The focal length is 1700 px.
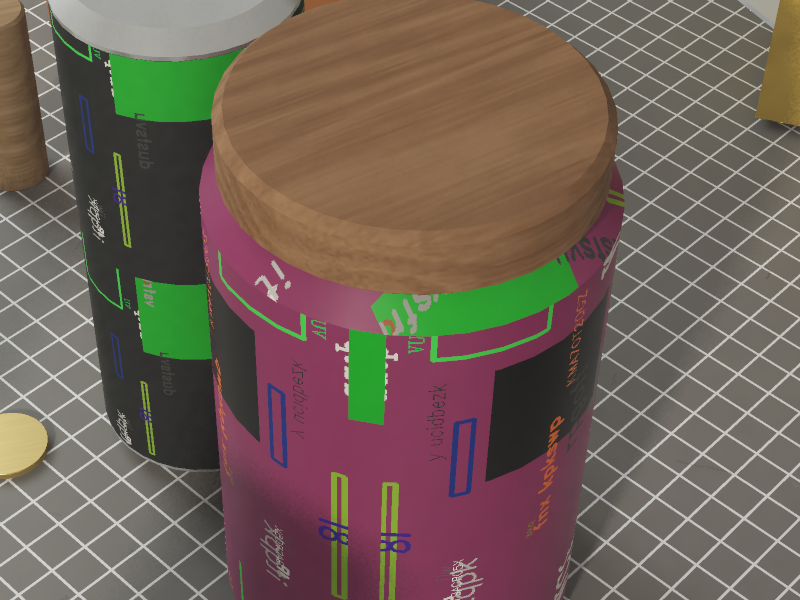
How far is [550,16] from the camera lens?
1.884 ft

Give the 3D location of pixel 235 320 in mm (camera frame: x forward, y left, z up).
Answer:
(317, 31, -4)

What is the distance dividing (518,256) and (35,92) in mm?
236

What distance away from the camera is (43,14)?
56.8cm

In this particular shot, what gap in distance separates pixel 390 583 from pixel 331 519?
0.021 m

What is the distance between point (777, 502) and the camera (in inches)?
16.73

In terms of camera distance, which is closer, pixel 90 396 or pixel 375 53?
pixel 375 53

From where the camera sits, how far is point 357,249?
288mm

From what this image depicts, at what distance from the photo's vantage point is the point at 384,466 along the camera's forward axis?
32.1 cm

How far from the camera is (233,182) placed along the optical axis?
11.82 inches

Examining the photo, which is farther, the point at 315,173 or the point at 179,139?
the point at 179,139

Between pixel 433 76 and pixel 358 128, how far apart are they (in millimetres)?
21

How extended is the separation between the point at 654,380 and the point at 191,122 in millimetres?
165

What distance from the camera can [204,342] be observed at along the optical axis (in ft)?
1.281

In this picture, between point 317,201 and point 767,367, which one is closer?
point 317,201

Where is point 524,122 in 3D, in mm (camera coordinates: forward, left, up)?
(308, -23, 32)

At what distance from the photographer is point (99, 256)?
38.3cm

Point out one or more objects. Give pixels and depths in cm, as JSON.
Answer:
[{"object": "jar", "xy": [407, 300], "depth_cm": 29.6}]
